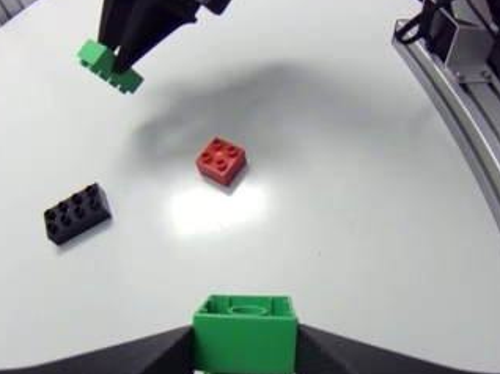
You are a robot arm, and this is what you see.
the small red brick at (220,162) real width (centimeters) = 3.4
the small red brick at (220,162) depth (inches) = 11.8
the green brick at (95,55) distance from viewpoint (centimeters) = 25.6
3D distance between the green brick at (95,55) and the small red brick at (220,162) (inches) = 5.7
